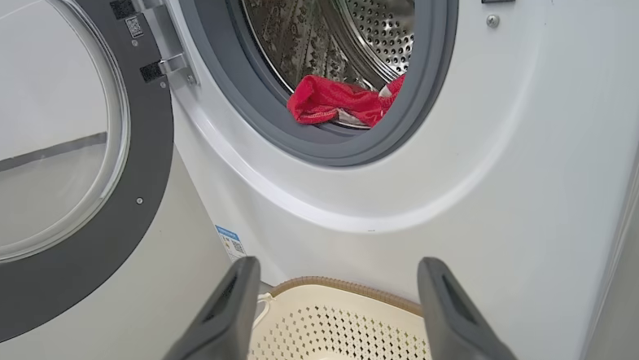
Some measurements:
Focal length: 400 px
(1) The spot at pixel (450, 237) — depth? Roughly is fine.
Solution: 38 centimetres
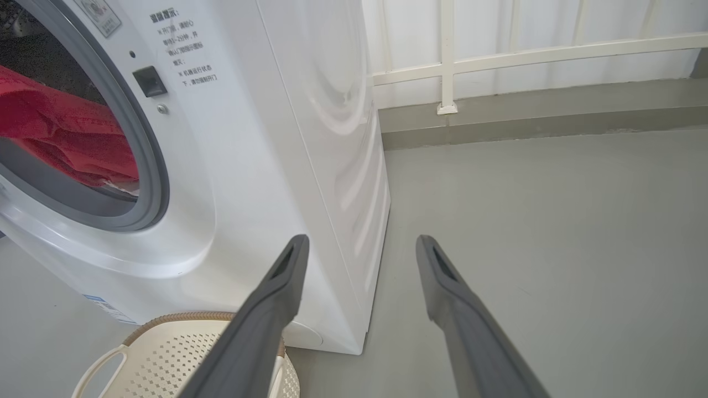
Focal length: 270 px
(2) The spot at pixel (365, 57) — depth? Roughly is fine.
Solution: 51 centimetres
